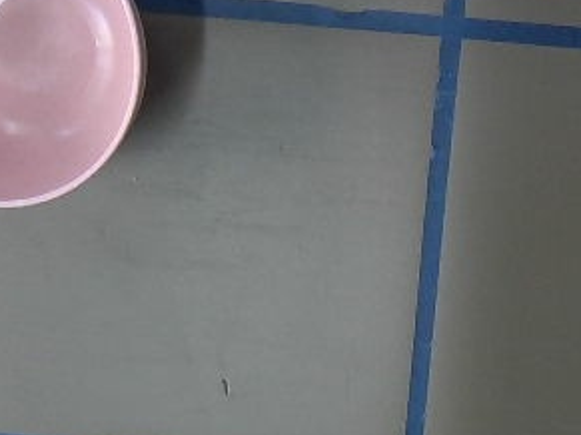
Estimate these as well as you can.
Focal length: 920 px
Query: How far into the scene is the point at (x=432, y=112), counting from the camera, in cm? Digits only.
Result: 45.0
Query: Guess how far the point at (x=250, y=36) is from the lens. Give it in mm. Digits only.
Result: 459
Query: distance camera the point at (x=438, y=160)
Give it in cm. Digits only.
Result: 45.4
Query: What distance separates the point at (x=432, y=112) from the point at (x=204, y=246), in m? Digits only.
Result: 0.135
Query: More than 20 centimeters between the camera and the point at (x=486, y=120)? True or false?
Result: true
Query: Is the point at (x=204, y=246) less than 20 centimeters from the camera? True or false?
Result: false
